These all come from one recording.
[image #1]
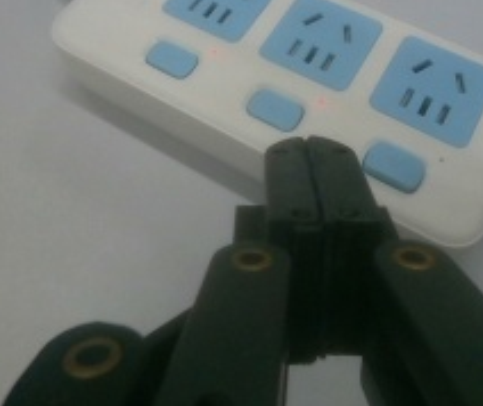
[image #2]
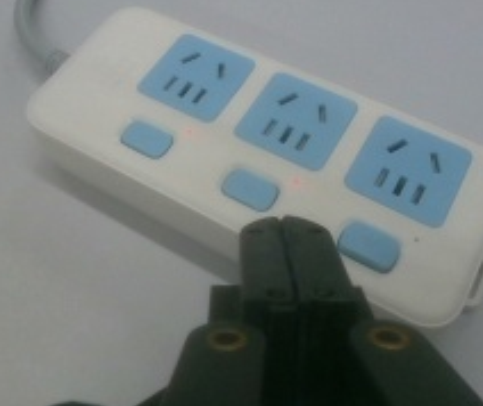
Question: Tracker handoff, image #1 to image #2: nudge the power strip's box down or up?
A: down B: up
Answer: A

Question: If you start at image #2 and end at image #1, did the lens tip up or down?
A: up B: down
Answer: B

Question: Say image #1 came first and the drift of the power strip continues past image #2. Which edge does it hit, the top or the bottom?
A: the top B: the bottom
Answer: B

